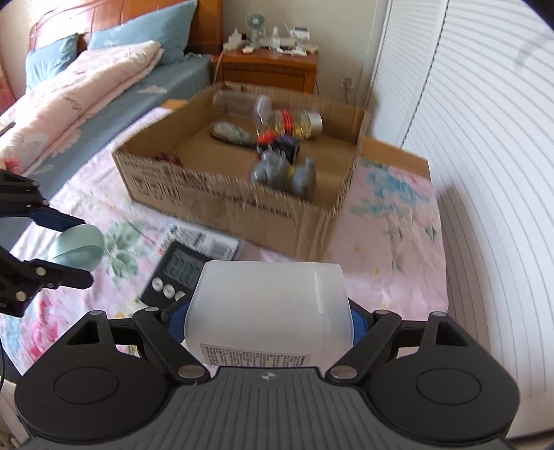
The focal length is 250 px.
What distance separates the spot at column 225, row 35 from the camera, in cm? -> The spot at column 225, row 35 has a depth from the camera of 107.1 cm.
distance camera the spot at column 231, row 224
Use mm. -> Measured from the camera, the spot at column 231, row 224 is 251 mm away.
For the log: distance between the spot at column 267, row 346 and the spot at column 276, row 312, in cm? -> The distance separating the spot at column 267, row 346 and the spot at column 276, row 312 is roughly 1.6 cm.
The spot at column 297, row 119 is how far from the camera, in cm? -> The z-distance from the camera to the spot at column 297, row 119 is 34.0 cm.
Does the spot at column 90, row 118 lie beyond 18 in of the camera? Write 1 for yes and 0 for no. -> 1
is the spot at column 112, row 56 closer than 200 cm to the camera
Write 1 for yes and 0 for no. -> 1
